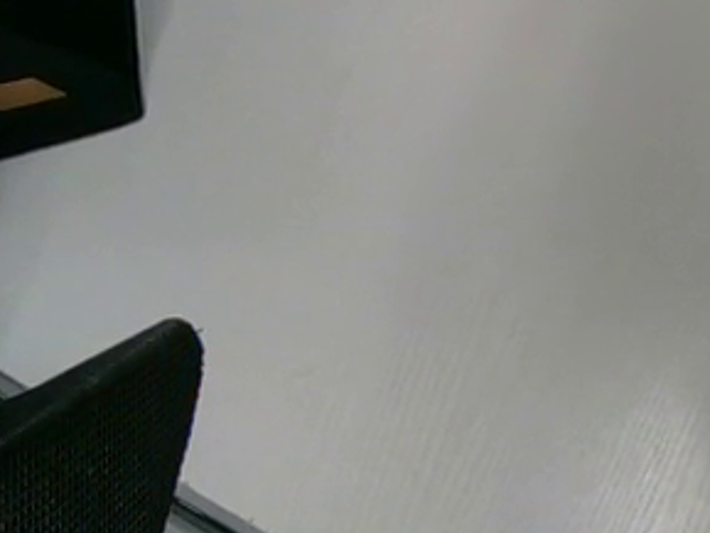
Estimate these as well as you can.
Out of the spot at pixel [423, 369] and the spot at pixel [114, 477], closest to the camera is the spot at pixel [114, 477].
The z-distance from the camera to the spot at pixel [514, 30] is 50.1 cm.
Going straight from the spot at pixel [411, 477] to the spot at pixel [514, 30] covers 23.9 cm.
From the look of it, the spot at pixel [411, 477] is 49.2 cm from the camera.
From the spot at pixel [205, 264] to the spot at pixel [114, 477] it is 45.0 cm.
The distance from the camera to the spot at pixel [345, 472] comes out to 50.9 cm.
